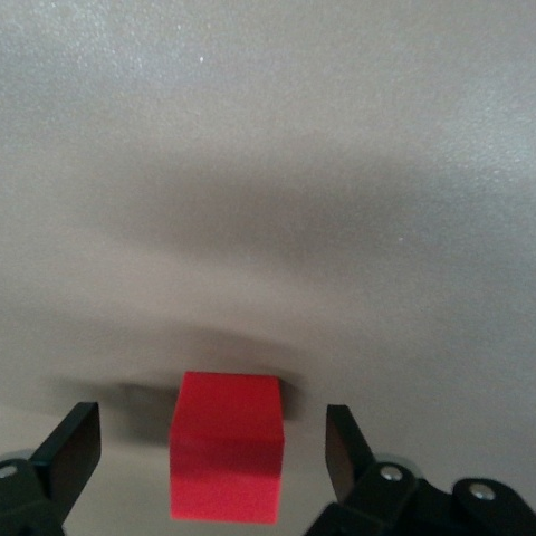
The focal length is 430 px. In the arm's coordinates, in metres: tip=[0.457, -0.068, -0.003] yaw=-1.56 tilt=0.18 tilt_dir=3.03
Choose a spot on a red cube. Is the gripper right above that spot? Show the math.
Red cube: pixel (227, 460)
Going straight down, the gripper lands at: (212, 436)
Gap right in the image ≈ 0.007 m
Gap up in the image ≈ 0.015 m, ignoring height (the point only appears below the landing spot because of the viewpoint)
Image right, in the arm's axes = (cos(yaw), sin(yaw)) = (cos(-1.56), sin(-1.56)) = (0.011, -1.000)
Image up, in the arm's axes = (-sin(yaw), cos(yaw)) = (1.000, 0.011)
Move = gap right · image right + gap up · image up = 0.007 · (0.011, -1.000) + 0.015 · (1.000, 0.011) = (0.015, -0.007) m
New position = tip + move = (0.457, -0.068) + (0.015, -0.007) = (0.472, -0.075) m
Distance to move = √(0.015² + (-0.007)²) = 0.017 m
Lined up (within 0.02 m)? 0.017 < 0.02, so yes
